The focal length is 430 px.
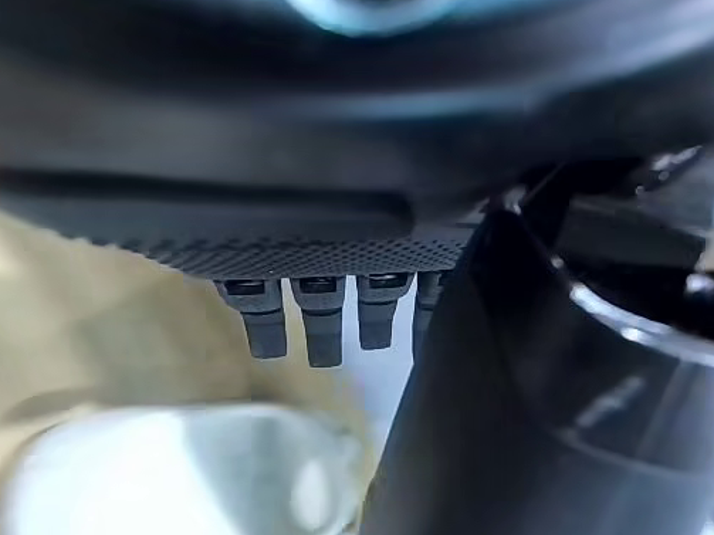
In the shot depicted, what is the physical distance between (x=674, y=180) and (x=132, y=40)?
0.212ft

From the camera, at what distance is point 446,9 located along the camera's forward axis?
0.048 metres

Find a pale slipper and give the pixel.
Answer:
[173, 511]

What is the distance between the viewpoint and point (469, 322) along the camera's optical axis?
6.3 cm

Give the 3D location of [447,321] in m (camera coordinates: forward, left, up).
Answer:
(0.067, -0.014, -0.009)

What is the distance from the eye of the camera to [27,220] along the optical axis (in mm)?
66

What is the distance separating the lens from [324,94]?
0.053 m

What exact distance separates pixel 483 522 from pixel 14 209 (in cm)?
8.2

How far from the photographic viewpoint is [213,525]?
215 millimetres

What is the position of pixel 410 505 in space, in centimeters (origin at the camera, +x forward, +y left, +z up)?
(7.1, -0.9, -4.1)

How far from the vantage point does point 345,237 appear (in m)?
0.075

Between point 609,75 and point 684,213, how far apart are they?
20mm

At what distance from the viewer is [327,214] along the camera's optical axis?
6.8 centimetres

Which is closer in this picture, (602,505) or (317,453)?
(602,505)

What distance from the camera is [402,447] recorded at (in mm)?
75
